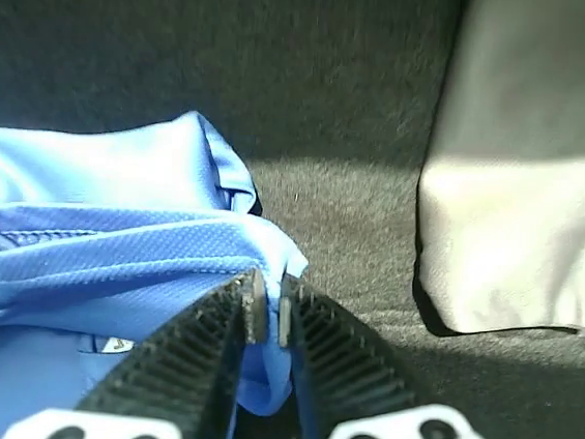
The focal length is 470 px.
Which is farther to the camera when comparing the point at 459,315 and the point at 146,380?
the point at 459,315

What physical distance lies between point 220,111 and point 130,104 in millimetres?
39

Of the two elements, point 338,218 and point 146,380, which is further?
point 338,218

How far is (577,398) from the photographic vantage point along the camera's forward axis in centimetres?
22.9

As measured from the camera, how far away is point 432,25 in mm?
201

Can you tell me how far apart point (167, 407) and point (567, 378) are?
0.214m

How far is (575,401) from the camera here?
9.04 inches

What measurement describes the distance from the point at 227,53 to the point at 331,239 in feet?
0.311

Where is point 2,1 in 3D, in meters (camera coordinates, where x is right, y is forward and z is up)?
(-0.125, 0.199, 0.094)

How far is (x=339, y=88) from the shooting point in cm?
20.5

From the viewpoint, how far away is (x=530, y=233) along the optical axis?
197 mm

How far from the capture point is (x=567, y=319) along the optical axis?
8.12 inches

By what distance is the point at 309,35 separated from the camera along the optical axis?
0.661 feet

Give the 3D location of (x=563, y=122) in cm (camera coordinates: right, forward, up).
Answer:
(11.3, 19.8, 4.0)

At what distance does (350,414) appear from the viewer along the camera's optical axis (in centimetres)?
8.4

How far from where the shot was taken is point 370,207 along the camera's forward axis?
8.39 inches

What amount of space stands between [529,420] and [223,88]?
21.3 cm

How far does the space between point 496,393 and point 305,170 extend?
14.1 cm

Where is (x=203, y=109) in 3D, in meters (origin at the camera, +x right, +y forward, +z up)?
(-0.039, 0.206, 0.049)

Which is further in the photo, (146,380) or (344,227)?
(344,227)

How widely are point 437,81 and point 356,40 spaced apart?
0.039 meters
